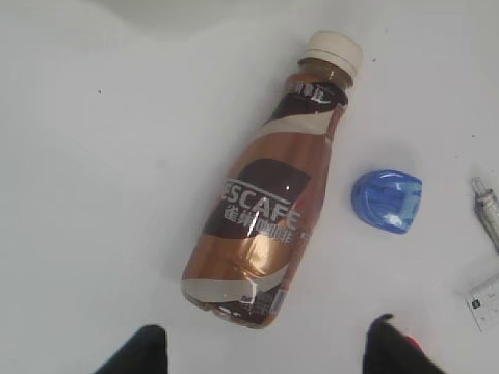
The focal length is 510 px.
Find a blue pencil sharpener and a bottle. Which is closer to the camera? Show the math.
Blue pencil sharpener: pixel (386, 196), depth ≈ 31.0 cm
Bottle: pixel (240, 269), depth ≈ 25.9 cm
Comparison: 25.9 < 31.0
Answer: bottle
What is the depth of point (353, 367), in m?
0.332
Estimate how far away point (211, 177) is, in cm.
31.1
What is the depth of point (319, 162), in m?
0.272
